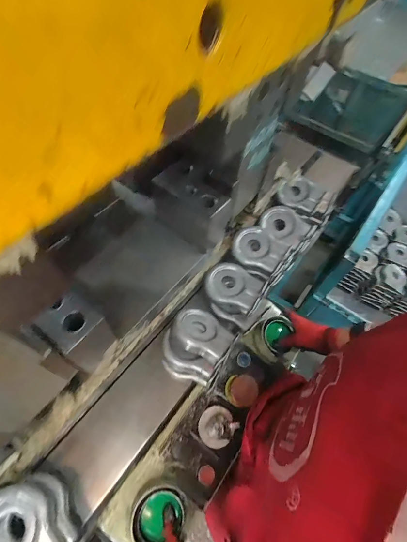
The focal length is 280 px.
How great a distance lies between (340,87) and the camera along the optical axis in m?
1.24

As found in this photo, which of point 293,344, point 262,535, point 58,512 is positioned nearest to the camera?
point 262,535

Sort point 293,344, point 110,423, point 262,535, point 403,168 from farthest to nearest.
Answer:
point 403,168, point 293,344, point 110,423, point 262,535

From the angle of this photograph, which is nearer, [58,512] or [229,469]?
[58,512]

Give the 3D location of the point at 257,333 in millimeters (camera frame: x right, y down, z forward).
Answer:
(114, 131, 593)

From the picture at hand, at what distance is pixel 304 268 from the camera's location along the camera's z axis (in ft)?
5.91

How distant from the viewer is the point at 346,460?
201mm

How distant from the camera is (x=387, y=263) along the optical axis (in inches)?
40.20

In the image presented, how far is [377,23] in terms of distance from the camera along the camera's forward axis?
3.100ft

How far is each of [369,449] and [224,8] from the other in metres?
0.62

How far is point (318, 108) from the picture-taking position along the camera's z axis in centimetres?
142.9

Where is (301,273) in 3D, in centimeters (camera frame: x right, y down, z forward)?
(63.1, 1.7, 182.1)

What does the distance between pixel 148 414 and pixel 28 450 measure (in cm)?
18.4

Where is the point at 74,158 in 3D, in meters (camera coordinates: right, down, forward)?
(-0.063, -0.055, 0.138)

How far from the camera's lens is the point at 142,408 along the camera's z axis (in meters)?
0.51

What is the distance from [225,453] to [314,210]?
0.57m

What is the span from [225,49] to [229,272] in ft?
1.41

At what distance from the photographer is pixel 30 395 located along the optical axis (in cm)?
44.5

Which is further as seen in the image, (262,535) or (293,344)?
(293,344)

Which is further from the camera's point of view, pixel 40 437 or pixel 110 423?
pixel 110 423

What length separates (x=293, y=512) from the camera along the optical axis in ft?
0.66

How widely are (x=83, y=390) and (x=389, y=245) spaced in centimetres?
112.5

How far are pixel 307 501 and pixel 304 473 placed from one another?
1.8 centimetres
